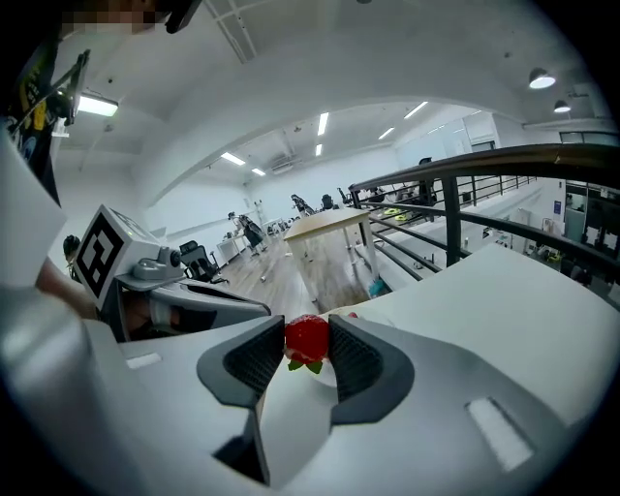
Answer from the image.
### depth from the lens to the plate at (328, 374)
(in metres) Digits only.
0.175

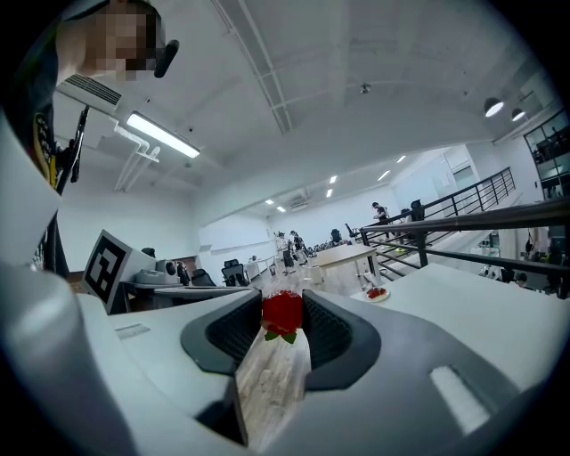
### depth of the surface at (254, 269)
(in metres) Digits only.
5.700

